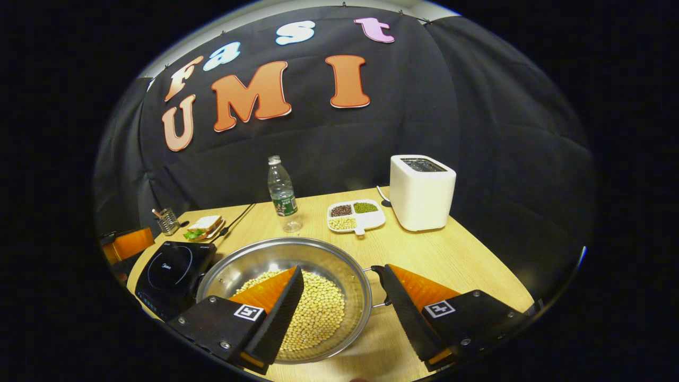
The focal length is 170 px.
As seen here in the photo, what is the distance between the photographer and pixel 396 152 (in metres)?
0.690

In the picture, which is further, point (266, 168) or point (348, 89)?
point (266, 168)

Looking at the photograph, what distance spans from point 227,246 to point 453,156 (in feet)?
3.285

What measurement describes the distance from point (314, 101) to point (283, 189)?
433 mm

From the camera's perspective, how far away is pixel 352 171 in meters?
0.715

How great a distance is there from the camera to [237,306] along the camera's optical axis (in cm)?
6.2

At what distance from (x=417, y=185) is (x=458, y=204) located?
603 mm

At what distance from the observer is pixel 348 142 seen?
65.9 cm

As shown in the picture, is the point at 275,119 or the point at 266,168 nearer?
the point at 275,119

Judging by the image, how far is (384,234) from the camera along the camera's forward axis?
0.400 metres

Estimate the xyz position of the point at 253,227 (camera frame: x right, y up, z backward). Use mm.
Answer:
(-273, -115, -486)

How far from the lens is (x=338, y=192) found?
0.748 m

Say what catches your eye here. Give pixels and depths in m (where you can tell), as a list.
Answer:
- water bottle (282,193)
- steel pot (276,260): 0.297 m
- white toaster (421,192): 0.330 m
- black induction cooktop (172,270)

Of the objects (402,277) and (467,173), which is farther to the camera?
(467,173)

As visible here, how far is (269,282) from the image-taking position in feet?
0.358

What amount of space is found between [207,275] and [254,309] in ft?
0.802

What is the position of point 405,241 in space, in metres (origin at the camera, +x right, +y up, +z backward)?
(0.152, -0.121, -0.362)

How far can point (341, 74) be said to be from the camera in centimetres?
52.3
